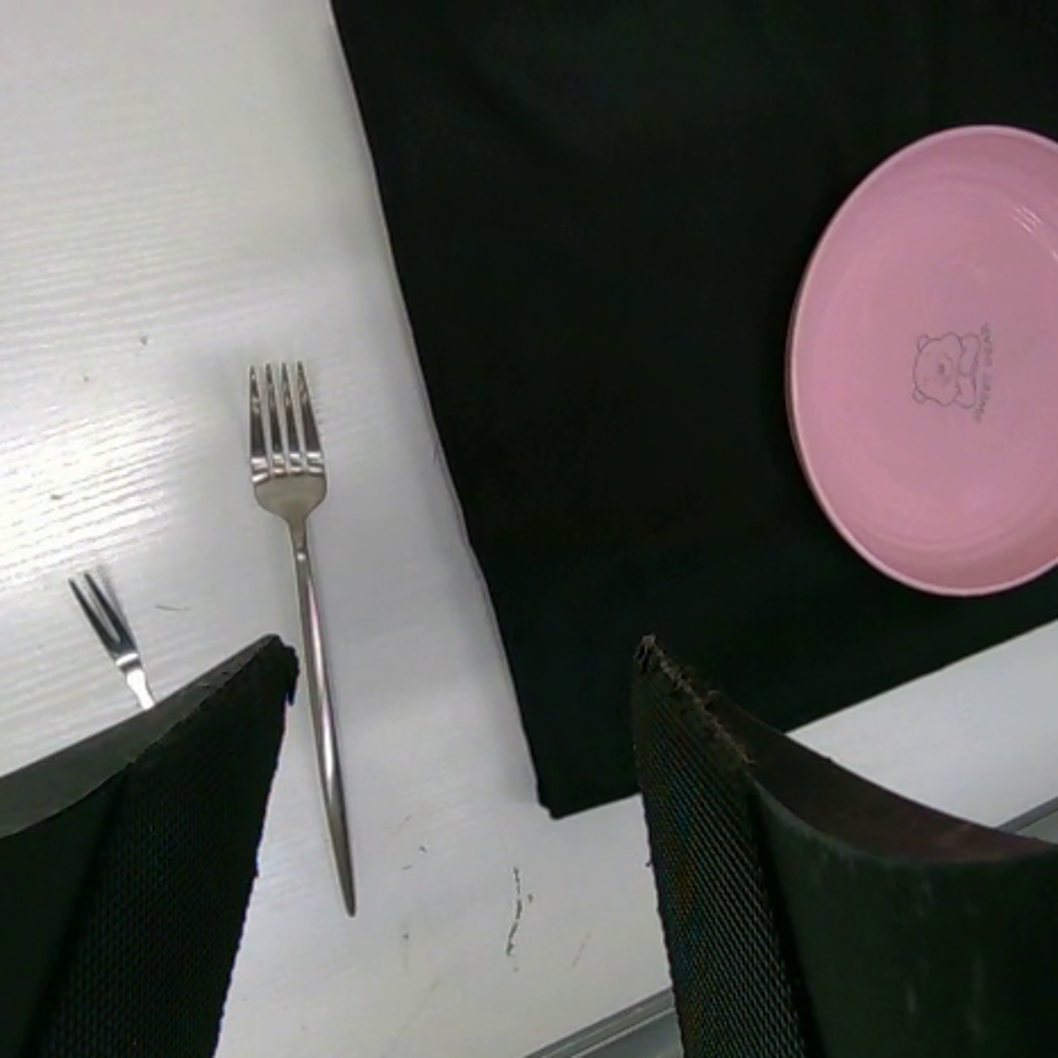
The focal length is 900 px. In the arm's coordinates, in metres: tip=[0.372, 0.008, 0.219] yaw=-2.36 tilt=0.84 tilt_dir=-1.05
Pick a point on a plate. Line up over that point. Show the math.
Plate: pixel (977, 334)
Where the gripper would land: (335, 555)
Gap right in the image ≈ 0.290 m
Gap up in the image ≈ 0.097 m
Image right, in the arm's axes = (cos(yaw), sin(yaw)) = (cos(-2.36), sin(-2.36)) = (-0.710, -0.704)
Image up, in the arm's axes = (-sin(yaw), cos(yaw)) = (0.704, -0.710)
Move = gap right * image right + gap up * image up = 0.290 * (-0.710, -0.704) + 0.097 * (0.704, -0.710) = (-0.138, -0.273) m
Goal = tip + move = (0.372, 0.008) + (-0.138, -0.273) = (0.234, -0.265) m
Length of the move = sqrt((-0.138)^2 + (-0.273)^2) = 0.306 m
Lined up before moving (within 0.02 m)? 0.306 >= 0.02, so no
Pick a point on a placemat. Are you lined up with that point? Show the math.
Placemat: pixel (614, 175)
Where the gripper would land: (335, 555)
Gap right in the image ≈ 0.108 m
Gap up in the image ≈ 0.149 m
Image right, in the arm's axes = (cos(yaw), sin(yaw)) = (cos(-2.36), sin(-2.36)) = (-0.710, -0.704)
Image up, in the arm's axes = (-sin(yaw), cos(yaw)) = (0.704, -0.710)
Move = gap right * image right + gap up * image up = 0.108 * (-0.710, -0.704) + 0.149 * (0.704, -0.710) = (0.028, -0.182) m
Goal = tip + move = (0.372, 0.008) + (0.028, -0.182) = (0.400, -0.174) m
Length of the move = sqrt(0.028^2 + (-0.182)^2) = 0.184 m
Lined up (within 0.02 m)? 0.184 >= 0.02, so no
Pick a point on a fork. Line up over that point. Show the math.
Fork: pixel (287, 455)
Where the gripper would land: (335, 555)
Gap right in the image ≈ -0.019 m
Gap up in the image ≈ 0.038 m
Image right, in the arm's axes = (cos(yaw), sin(yaw)) = (cos(-2.36), sin(-2.36)) = (-0.710, -0.704)
Image up, in the arm's axes = (-sin(yaw), cos(yaw)) = (0.704, -0.710)
Move = gap right * image right + gap up * image up = -0.019 * (-0.710, -0.704) + 0.038 * (0.704, -0.710) = (0.040, -0.014) m
Goal = tip + move = (0.372, 0.008) + (0.040, -0.014) = (0.412, -0.006) m
Length of the move = sqrt(0.040^2 + (-0.014)^2) = 0.042 m
Lined up before moving (within 0.02 m)? 0.042 >= 0.02, so no
